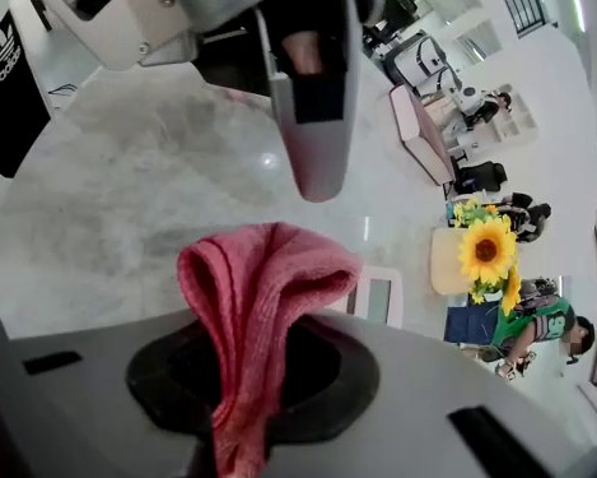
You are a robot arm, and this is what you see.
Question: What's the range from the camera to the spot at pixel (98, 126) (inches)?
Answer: 2.7

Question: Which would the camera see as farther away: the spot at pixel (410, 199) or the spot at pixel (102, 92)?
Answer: spot at pixel (410, 199)

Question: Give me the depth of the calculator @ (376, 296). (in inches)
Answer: 6.4

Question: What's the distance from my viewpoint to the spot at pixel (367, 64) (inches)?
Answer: 13.1

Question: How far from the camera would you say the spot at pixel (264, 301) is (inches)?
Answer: 3.0

